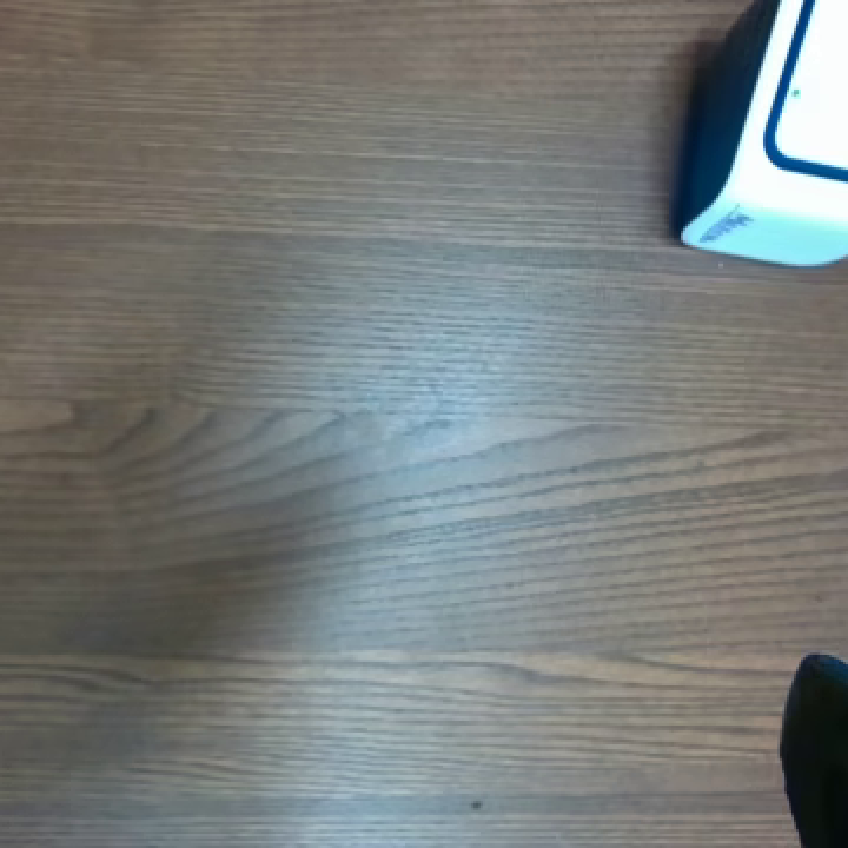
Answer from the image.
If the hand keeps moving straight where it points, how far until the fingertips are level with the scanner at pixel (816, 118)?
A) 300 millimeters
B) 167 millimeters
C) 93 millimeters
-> A
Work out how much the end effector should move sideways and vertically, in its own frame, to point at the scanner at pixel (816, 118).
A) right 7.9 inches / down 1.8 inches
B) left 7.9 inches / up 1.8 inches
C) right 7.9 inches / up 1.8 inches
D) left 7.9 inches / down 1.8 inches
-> C
